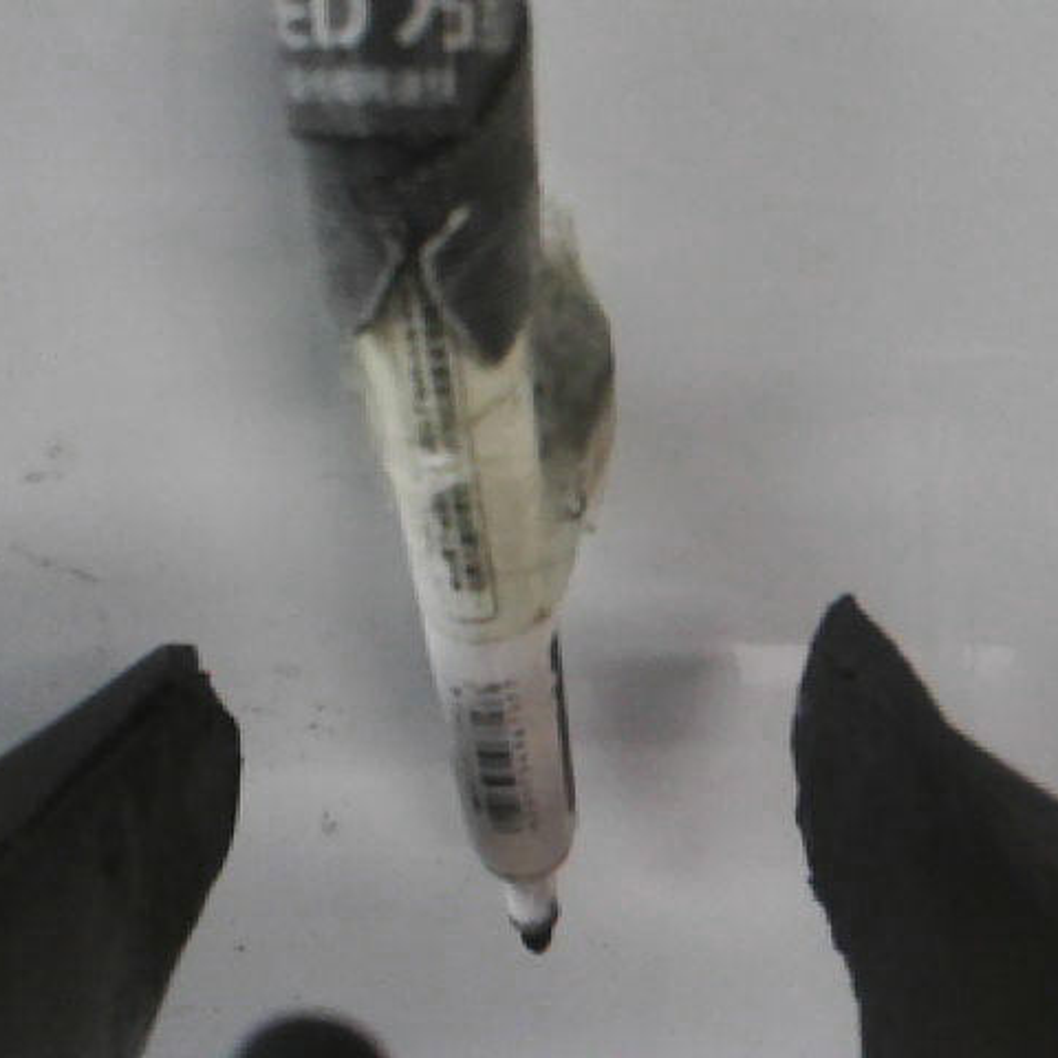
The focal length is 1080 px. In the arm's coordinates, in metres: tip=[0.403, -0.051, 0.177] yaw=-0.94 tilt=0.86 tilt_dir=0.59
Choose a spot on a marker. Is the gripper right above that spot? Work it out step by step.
Marker: pixel (468, 309)
Where the gripper would land: (506, 811)
Offset right in the picture ≈ -0.008 m
Offset up in the picture ≈ 0.031 m
Picture right, in the arm's axes = (cos(yaw), sin(yaw)) = (cos(-0.94), sin(-0.94)) = (0.590, -0.808)
Picture up, in the arm's axes = (-sin(yaw), cos(yaw)) = (0.808, 0.590)
Move = offset right · picture right + offset up · picture up = -0.008 · (0.590, -0.808) + 0.031 · (0.808, 0.590) = (0.020, 0.025) m
New position = tip + move = (0.403, -0.051) + (0.020, 0.025) = (0.423, -0.026) m
Length of the move = √(0.020² + 0.025²) = 0.032 m
Lined up (within 0.02 m)? 0.032 ≥ 0.02, so no
